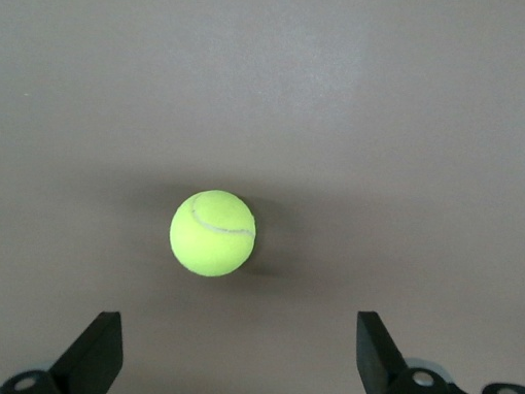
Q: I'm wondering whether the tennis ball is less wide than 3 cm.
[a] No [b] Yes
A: a
